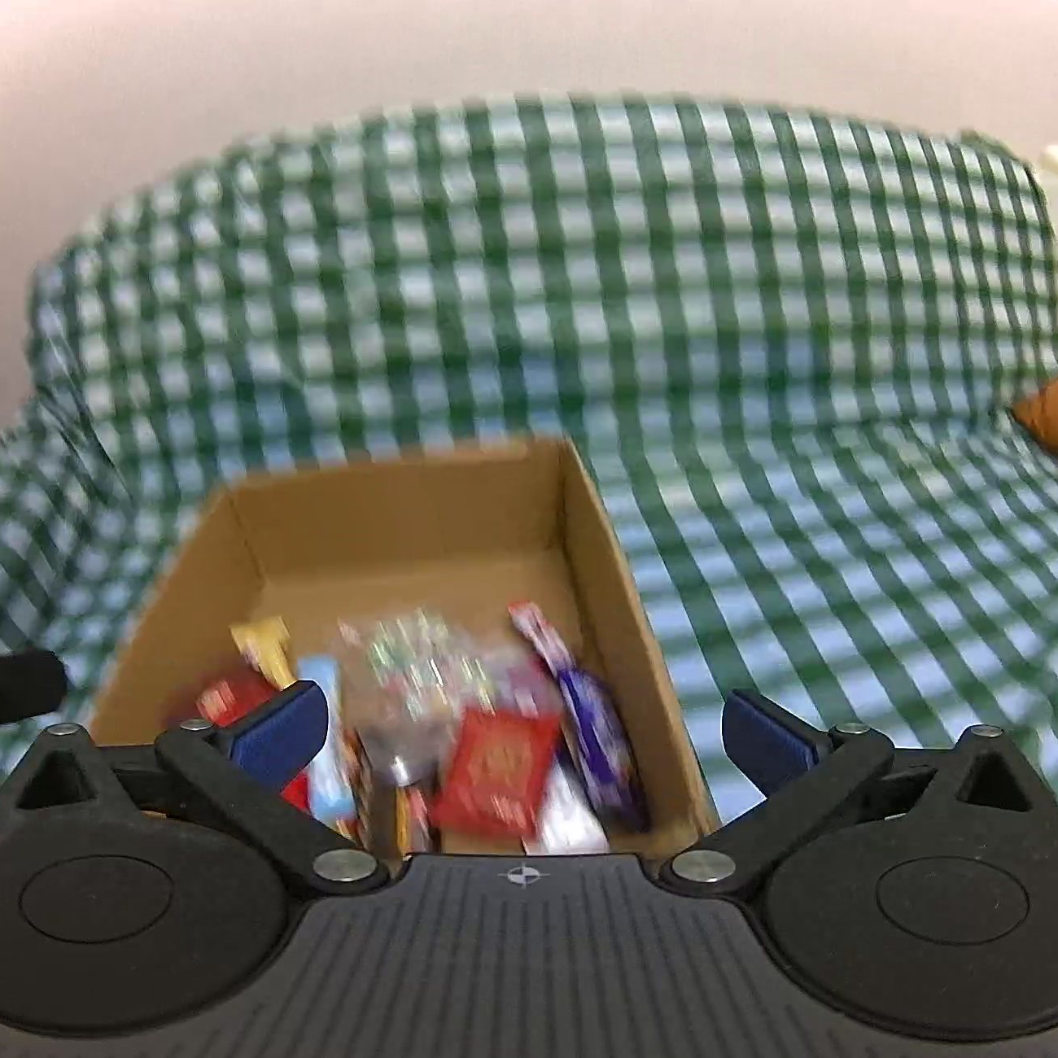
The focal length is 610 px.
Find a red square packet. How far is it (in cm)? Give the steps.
Position in the image: (492, 791)
Edges: (450, 759), (545, 784)
Apparent size = sqrt((545 - 450)**2 + (784 - 759)**2) = 98 px
Actual size ~ 5.1 cm
Depth = focal length * actual size / apparent size = 610 * 5.1 / 98 = 31.7 cm
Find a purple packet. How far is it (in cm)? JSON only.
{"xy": [601, 751], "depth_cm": 30.5}
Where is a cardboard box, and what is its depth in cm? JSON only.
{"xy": [461, 534], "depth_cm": 49.5}
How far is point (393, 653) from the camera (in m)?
0.41
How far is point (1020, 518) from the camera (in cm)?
50.2
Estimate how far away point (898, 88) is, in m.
0.60
